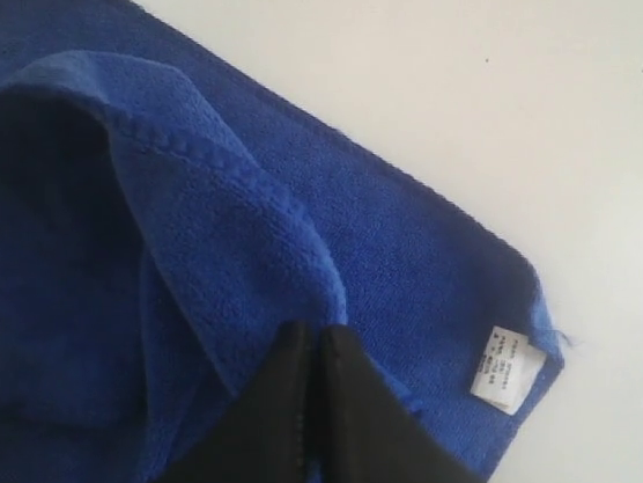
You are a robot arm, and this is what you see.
<question>How far apart are the spot at pixel (x=356, y=392) and the spot at pixel (x=483, y=356) in real space, point to point?
(A) 125 mm
(B) 81 mm</question>
<answer>A</answer>
<question>I want to know how far the spot at pixel (x=381, y=477) is from the spot at pixel (x=606, y=66).
(A) 488 mm
(B) 1062 mm
(C) 224 mm
(D) 2311 mm</question>
<answer>C</answer>
<question>Checking: how far is the spot at pixel (x=356, y=392) from my camera right now?
(A) 90 mm
(B) 62 mm</question>
<answer>A</answer>
<question>i need the depth for the spot at pixel (x=622, y=180)
(A) 136 mm
(B) 80 mm
(C) 387 mm
(D) 229 mm</question>
<answer>D</answer>
<question>How far is the spot at pixel (x=622, y=180) away from the spot at pixel (x=382, y=49)?
(A) 57 mm
(B) 211 mm
(C) 110 mm</question>
<answer>C</answer>
<question>Are the camera and the spot at pixel (x=606, y=66) separated by more than 340 mm?
(A) No
(B) Yes</question>
<answer>A</answer>
